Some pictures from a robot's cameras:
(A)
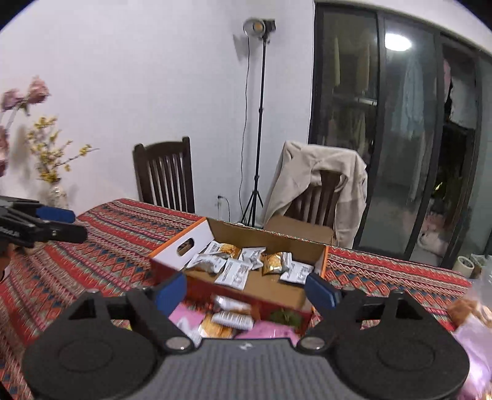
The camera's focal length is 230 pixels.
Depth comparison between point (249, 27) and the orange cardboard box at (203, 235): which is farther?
point (249, 27)
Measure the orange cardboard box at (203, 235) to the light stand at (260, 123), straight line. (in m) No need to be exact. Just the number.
1.4
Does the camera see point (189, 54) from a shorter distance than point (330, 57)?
yep
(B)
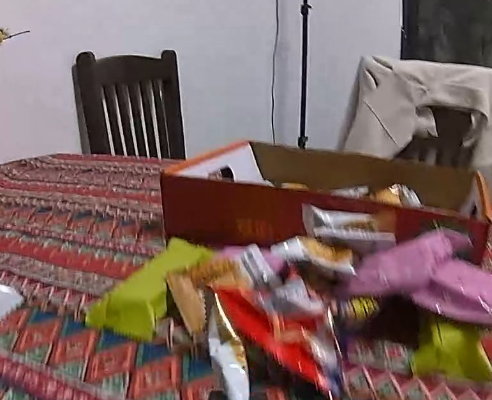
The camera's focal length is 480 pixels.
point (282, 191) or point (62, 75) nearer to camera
point (282, 191)
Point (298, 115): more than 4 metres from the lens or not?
nope
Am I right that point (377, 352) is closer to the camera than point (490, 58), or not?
yep
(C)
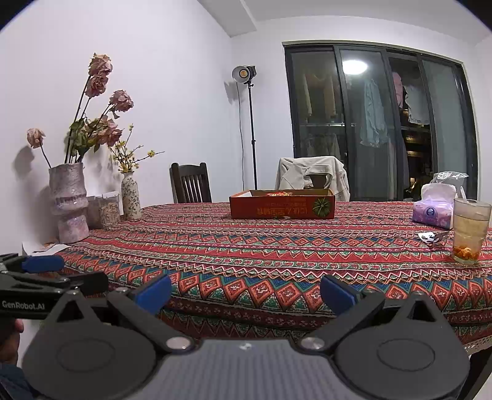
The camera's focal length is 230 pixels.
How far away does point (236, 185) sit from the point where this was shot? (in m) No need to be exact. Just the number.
2.1
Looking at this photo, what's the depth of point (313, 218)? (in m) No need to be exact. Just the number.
0.7
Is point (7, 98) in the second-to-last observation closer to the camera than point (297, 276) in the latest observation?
nope
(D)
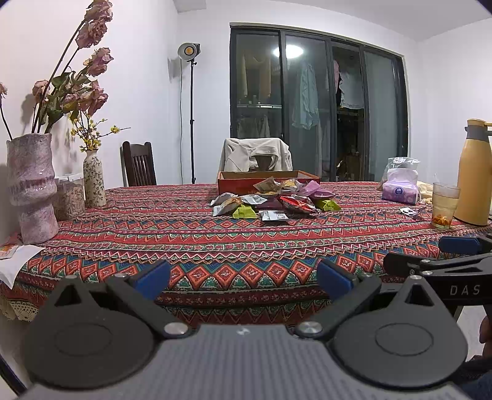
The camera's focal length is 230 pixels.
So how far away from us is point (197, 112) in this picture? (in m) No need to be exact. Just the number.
2.0
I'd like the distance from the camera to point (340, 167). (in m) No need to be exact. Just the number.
3.2
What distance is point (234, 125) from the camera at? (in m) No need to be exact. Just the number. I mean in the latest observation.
2.2
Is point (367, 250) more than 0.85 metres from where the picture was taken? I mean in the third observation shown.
nope
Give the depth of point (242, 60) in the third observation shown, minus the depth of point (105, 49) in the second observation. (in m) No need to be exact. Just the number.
0.9
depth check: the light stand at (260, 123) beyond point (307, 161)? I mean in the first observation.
yep
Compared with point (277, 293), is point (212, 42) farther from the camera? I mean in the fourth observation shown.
yep
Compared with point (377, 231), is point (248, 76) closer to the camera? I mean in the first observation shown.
yep
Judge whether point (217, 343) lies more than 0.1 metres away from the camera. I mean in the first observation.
nope
